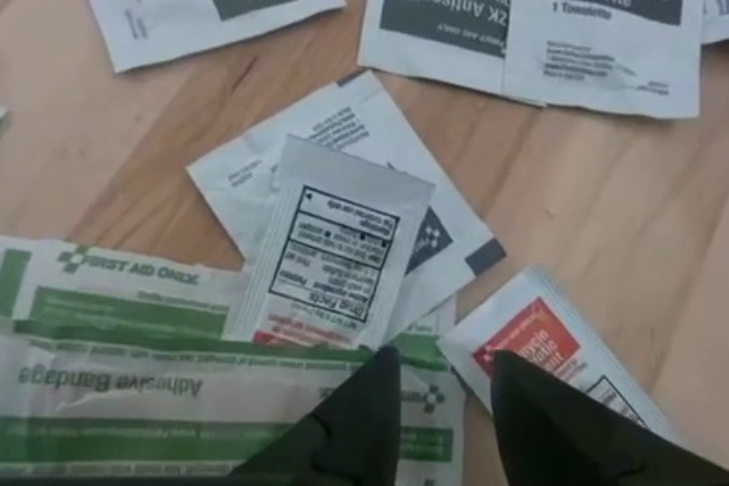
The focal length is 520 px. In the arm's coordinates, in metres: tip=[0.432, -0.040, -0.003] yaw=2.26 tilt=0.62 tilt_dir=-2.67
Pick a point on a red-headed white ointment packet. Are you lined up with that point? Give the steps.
Red-headed white ointment packet: pixel (529, 324)
Spot straight below the gripper: (443, 369)
Error right in the image ≈ 0.020 m
Error up in the image ≈ 0.010 m
Image right, in the arm's axes = (cos(yaw), sin(yaw)) = (cos(2.26), sin(2.26)) = (-0.636, 0.772)
Image up, in the arm's axes = (-sin(yaw), cos(yaw)) = (-0.772, -0.636)
Move = error right × image right + error up × image up = 0.020 × (-0.636, 0.772) + 0.010 × (-0.772, -0.636) = (-0.020, 0.009) m
Goal = tip + move = (0.432, -0.040) + (-0.020, 0.009) = (0.412, -0.031) m
Distance to move = √((-0.020)² + 0.009²) = 0.022 m
Lined up (within 0.02 m)? 0.022 ≥ 0.02, so no
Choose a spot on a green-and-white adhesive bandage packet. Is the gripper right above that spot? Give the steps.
Green-and-white adhesive bandage packet: pixel (116, 404)
Spot straight below the gripper: (443, 369)
Error right in the image ≈ -0.067 m
Error up in the image ≈ -0.007 m
Image right, in the arm's axes = (cos(yaw), sin(yaw)) = (cos(2.26), sin(2.26)) = (-0.636, 0.772)
Image up, in the arm's axes = (-sin(yaw), cos(yaw)) = (-0.772, -0.636)
Move = error right × image right + error up × image up = -0.067 × (-0.636, 0.772) + (-0.007) × (-0.772, -0.636) = (0.048, -0.047) m
Goal = tip + move = (0.432, -0.040) + (0.048, -0.047) = (0.480, -0.087) m
Distance to move = √(0.048² + (-0.047)²) = 0.067 m
Lined up (within 0.02 m)? 0.067 ≥ 0.02, so no
